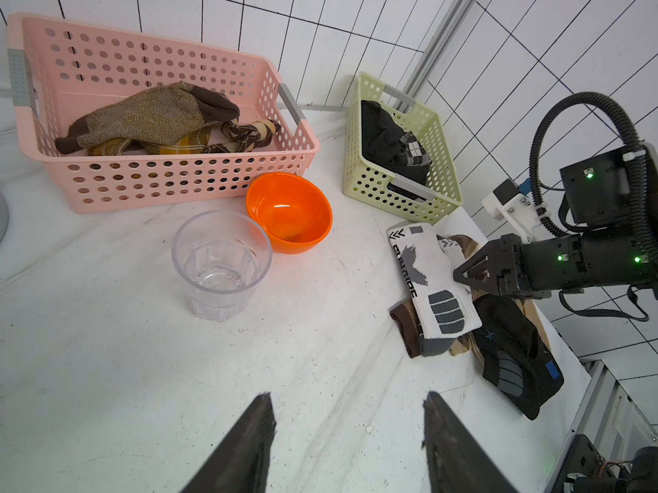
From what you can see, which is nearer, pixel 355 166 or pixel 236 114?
pixel 236 114

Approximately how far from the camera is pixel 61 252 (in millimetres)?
278

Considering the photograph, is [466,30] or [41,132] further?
[466,30]

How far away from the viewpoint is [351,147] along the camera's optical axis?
19.31 inches

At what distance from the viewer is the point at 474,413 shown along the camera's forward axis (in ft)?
1.215

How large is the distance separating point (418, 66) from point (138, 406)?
0.825 m

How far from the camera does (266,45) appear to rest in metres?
0.486

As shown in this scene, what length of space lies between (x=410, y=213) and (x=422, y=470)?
360 mm

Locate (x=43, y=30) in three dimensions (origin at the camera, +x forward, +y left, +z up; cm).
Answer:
(32.5, 32.2, 22.9)

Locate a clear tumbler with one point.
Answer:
(222, 265)

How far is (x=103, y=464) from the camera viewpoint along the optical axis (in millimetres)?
219

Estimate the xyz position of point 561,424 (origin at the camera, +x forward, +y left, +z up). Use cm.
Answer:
(41.9, -36.4, -26.1)

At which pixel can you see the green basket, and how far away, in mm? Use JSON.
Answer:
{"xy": [399, 192], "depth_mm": 469}

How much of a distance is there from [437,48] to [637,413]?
82.4 cm

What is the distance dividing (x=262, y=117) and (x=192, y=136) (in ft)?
0.595

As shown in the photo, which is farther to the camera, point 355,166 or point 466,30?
point 466,30

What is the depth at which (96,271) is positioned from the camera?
28.2 centimetres

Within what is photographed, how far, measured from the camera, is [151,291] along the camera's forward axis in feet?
0.956

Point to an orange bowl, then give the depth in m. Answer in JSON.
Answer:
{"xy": [289, 213], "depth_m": 0.395}

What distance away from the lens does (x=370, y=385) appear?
1.091 ft
